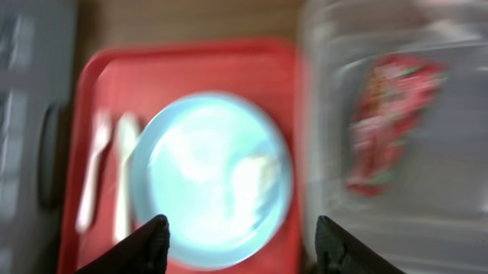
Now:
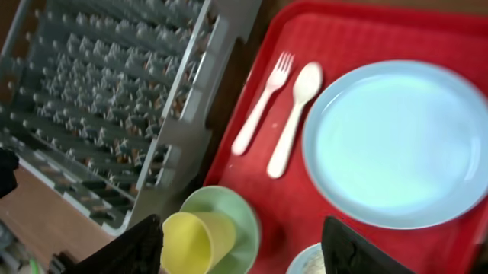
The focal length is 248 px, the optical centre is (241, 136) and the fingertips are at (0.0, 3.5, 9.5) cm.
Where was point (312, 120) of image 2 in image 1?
[137, 175]
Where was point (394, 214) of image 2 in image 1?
[234, 246]
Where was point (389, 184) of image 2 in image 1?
[222, 218]
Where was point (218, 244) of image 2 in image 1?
out of view
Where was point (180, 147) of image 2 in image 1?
[9, 247]
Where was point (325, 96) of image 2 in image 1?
[142, 146]
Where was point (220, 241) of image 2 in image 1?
out of view
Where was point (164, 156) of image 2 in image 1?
out of view
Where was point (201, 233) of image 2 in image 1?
out of view
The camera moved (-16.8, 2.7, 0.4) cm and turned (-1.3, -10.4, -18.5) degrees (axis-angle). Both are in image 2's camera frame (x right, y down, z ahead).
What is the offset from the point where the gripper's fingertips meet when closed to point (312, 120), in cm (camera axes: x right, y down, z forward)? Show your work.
Same point in image 1: (137, 175)
Lens distortion: small
Corrected for the turn = (137, 175) rotated by (1.3, 10.4, 18.5) degrees = (181, 141)
Shift in x = 181 - 312 = -131 px
Pixels from centre = 181 - 241 = -60 px
Depth = (focal length · move right - pixels from centre · move ahead) / shift = (248 · (-16.8) - (-60) · 0.4) / (-131) = (-4166.4 - (-24)) / (-131) = -4142.4 / (-131) = 31.6 cm
Right of the camera = (x - centre x) · depth / focal length = (312 - 241) · 31.6 / 248 = 9.0 cm
Down from the camera = (y - centre y) · depth / focal length = (120 - 136) · 31.6 / 248 = -2.0 cm
Offset = (right, down, depth) - fingertips = (9.0, -2.0, 31.6) - (0.0, 3.5, 9.5) = (9.0, -5.5, 22.1) cm
Would closing now pinch that exact spot? no
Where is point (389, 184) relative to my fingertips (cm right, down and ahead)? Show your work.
Same point in image 1: (222, 218)
Lens distortion: small
Corrected for the turn = (222, 218) rotated by (1.3, 10.4, 18.5) degrees = (242, 208)
Shift in x = 242 - 389 = -147 px
Pixels from centre = 242 - 241 = 1 px
Depth = (focal length · move right - pixels from centre · move ahead) / shift = (248 · (-16.8) - 1 · 0.4) / (-147) = (-4166.4 - 0.4) / (-147) = -4166.8 / (-147) = 28.3 cm
Right of the camera ≈ 17.0 cm
Down from the camera ≈ 5.6 cm
Offset = (right, down, depth) - fingertips = (17.0, 5.6, 28.3) - (0.0, 3.5, 9.5) = (17.0, 2.1, 18.8) cm
Would closing now pinch that exact spot? no
